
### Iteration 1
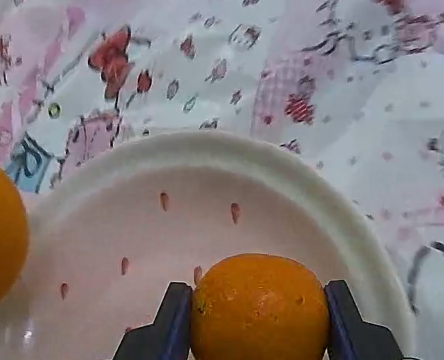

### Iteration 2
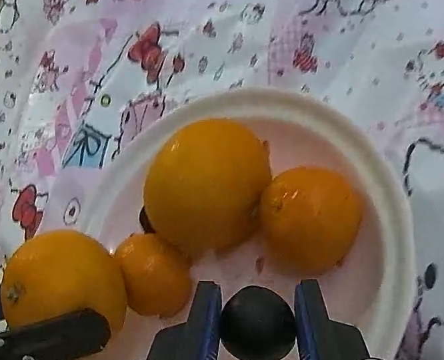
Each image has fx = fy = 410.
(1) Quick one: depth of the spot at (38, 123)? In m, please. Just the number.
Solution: 0.344
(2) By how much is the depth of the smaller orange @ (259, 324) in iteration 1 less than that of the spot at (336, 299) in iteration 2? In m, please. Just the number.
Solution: 0.066
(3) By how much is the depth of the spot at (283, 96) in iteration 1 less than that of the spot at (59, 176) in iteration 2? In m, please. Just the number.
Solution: 0.112
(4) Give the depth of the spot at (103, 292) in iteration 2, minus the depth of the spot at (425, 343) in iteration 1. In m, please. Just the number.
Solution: 0.052
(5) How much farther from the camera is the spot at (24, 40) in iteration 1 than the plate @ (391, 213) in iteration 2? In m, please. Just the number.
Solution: 0.169
